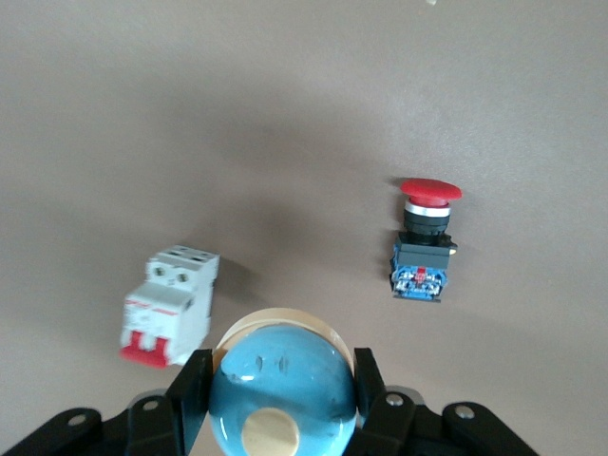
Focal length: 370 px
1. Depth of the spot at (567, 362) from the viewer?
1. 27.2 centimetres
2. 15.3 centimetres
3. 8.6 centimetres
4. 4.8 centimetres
1
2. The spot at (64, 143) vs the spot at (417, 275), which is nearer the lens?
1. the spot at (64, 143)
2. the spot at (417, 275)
2
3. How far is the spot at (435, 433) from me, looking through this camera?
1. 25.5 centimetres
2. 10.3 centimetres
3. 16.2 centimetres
2
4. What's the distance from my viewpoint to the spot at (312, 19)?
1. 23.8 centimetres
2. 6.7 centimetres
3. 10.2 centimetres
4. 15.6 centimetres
1
